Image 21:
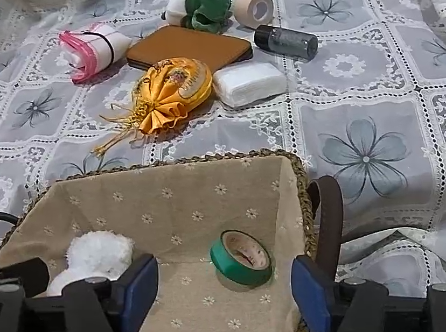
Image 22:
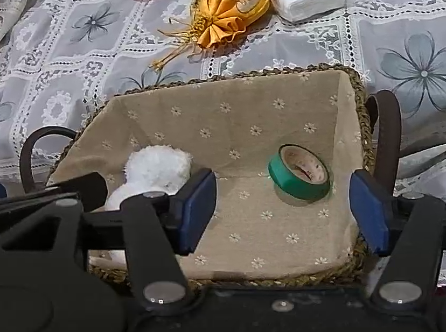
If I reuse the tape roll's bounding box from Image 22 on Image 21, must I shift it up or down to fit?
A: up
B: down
B
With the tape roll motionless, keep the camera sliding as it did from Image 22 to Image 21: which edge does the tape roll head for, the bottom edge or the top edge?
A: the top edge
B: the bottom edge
B
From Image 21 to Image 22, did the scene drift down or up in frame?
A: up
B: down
A
